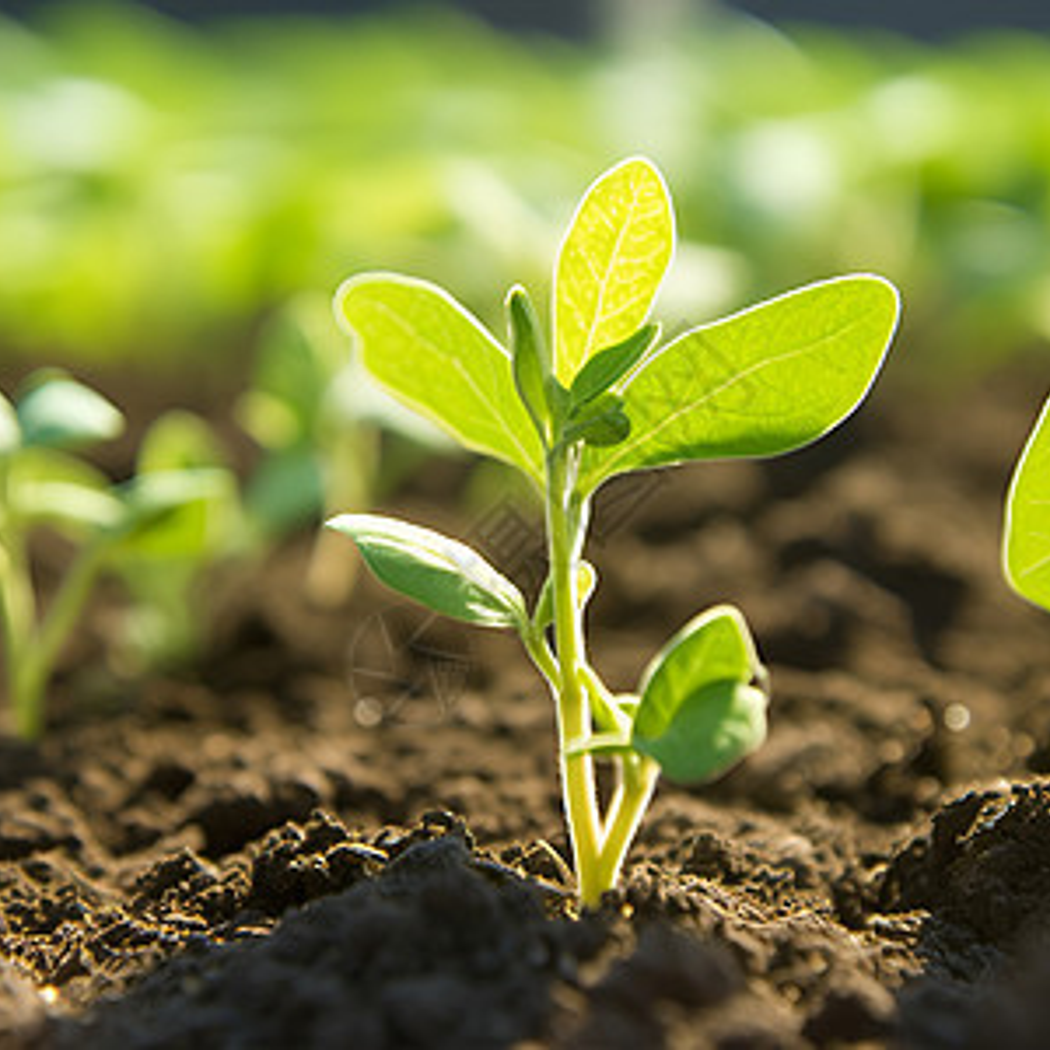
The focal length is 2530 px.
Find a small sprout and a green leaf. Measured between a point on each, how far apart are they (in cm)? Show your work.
Small sprout: pixel (589, 442), depth ≈ 33.9 cm
Green leaf: pixel (754, 379), depth ≈ 33.8 cm
Difference across the image ≈ 2.4 cm
Depth difference = 33.9 − 33.8 = 0.1 cm
Distance = √(difference across the image² + depth difference²) = √(2.4² + 0.1²) = 2.4 cm
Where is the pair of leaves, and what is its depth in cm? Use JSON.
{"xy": [603, 309], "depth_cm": 34.3}
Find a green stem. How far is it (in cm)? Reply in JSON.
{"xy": [572, 673], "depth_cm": 34.6}
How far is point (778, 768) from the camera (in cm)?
44.8
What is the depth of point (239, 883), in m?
0.38
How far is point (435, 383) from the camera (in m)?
0.35
